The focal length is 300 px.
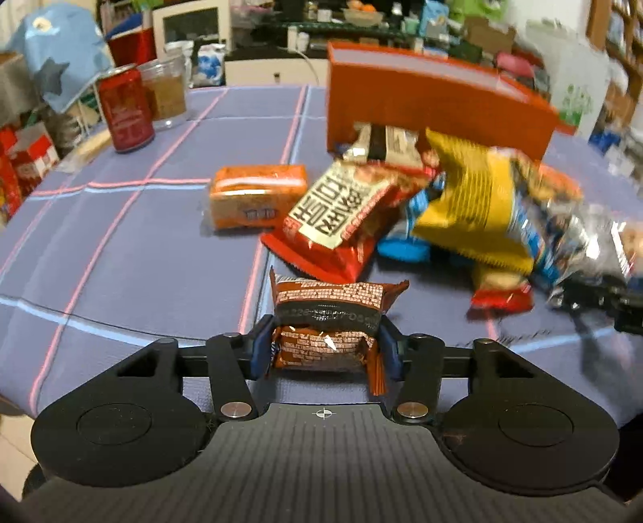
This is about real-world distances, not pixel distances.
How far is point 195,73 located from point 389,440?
6.008 ft

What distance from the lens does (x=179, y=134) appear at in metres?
0.352

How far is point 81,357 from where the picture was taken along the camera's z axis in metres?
0.140

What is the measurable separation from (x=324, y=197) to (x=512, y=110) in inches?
9.81

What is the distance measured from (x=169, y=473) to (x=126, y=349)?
0.149 metres

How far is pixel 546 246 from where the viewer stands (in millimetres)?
173

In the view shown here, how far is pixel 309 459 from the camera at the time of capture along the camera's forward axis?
0.156 feet

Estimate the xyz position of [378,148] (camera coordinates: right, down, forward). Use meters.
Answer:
(0.042, -0.087, 0.239)

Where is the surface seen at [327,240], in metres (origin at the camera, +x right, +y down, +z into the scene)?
(0.000, -0.007, 0.180)

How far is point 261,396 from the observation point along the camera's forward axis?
144 mm

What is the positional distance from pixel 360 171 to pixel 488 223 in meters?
0.092

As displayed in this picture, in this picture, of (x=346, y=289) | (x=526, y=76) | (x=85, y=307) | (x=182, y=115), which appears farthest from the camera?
(x=526, y=76)

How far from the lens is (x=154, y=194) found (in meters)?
0.258

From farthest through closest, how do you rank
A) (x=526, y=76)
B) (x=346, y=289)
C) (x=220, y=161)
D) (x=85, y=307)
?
(x=526, y=76) > (x=220, y=161) > (x=85, y=307) > (x=346, y=289)

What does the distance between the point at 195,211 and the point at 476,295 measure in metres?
0.230

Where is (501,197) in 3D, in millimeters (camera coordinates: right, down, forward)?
(105, -33, 159)

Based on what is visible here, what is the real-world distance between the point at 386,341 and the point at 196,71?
1788 mm

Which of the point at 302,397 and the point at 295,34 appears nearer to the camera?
the point at 302,397

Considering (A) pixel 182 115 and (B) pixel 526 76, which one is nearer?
(A) pixel 182 115

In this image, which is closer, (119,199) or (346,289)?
(346,289)

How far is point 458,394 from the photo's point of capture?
0.479 ft

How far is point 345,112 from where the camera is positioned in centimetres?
28.1

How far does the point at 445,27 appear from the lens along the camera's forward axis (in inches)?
48.26
